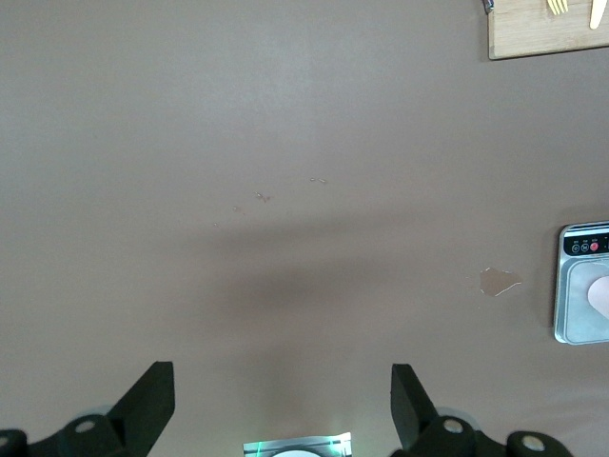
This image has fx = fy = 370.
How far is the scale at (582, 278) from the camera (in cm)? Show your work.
Real size ≈ 19.8 cm
Edges: (581, 224), (581, 344)
Size in the image = 344 - 224 = 120 px
Distance = focal length · real size / size in the image = 370 · 19.8 / 120 = 61.0 cm
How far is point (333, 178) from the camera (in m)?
0.549
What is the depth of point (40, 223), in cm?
55.1
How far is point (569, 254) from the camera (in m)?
0.568
